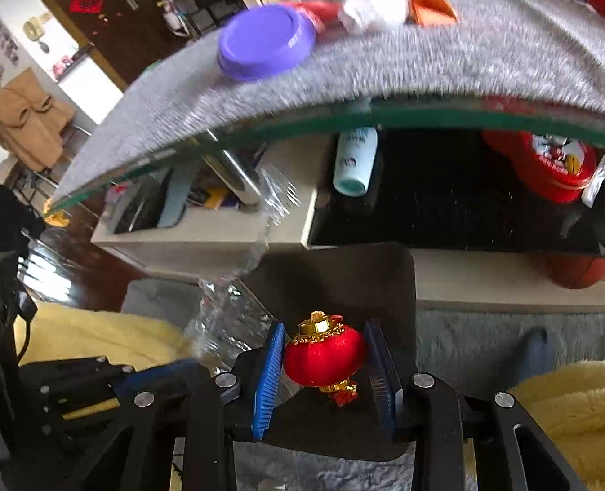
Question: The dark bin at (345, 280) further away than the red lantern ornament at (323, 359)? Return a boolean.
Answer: True

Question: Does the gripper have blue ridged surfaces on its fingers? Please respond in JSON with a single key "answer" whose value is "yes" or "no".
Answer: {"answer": "yes"}

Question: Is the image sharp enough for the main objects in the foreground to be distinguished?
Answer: Yes, the main objects in the foreground are clear enough to be distinguished.

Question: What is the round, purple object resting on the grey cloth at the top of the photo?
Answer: It appears to be a purple plastic lid or cap.

